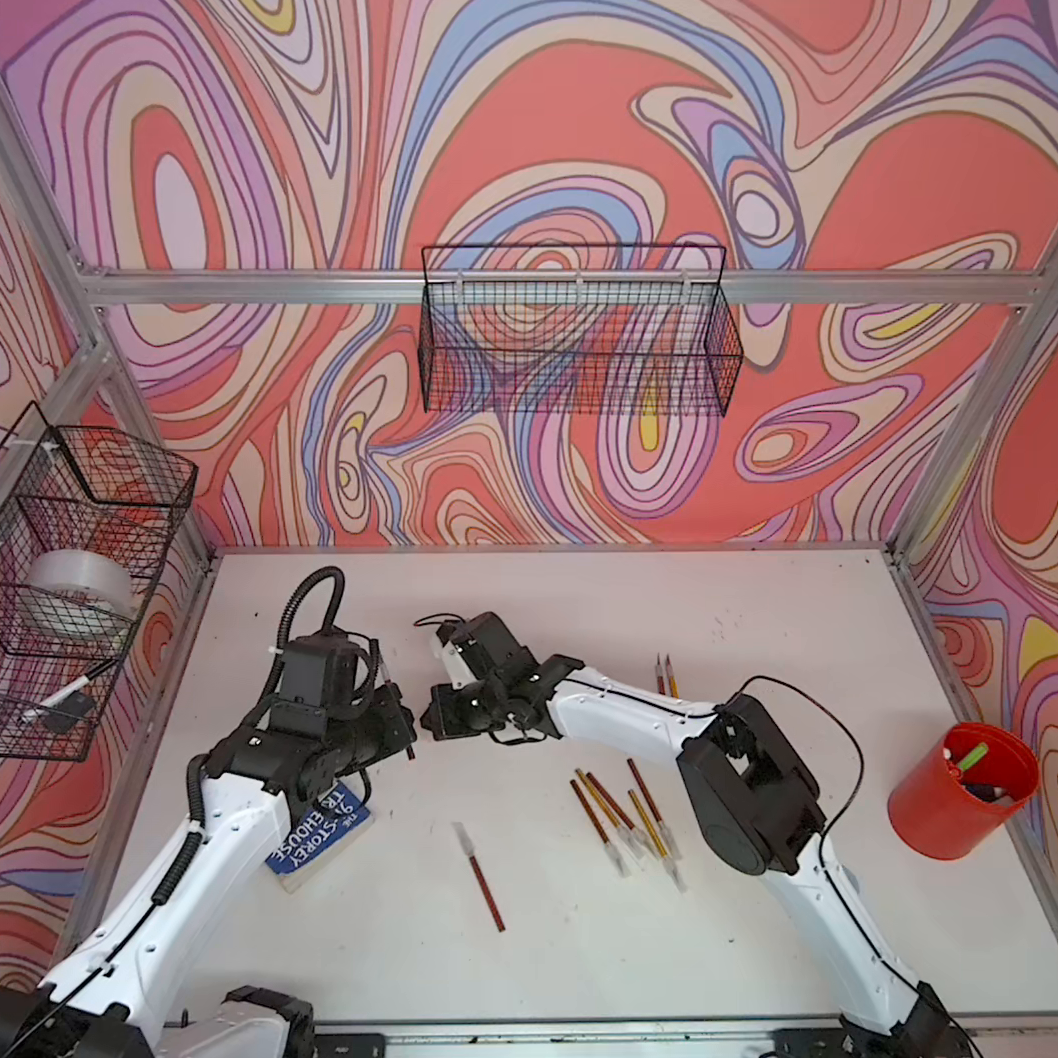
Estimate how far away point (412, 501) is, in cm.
119.7
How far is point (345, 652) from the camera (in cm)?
63.8
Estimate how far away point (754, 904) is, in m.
0.862
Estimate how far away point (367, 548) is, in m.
1.256
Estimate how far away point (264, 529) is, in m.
1.234
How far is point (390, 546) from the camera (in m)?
1.258
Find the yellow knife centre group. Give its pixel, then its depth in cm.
(578, 773), 96.2 cm
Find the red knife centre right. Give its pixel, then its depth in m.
(673, 848), 0.900 m
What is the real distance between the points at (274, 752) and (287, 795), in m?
0.037
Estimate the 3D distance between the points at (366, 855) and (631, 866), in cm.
32.6
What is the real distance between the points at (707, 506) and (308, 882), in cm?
82.9
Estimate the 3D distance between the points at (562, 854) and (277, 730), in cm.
42.6
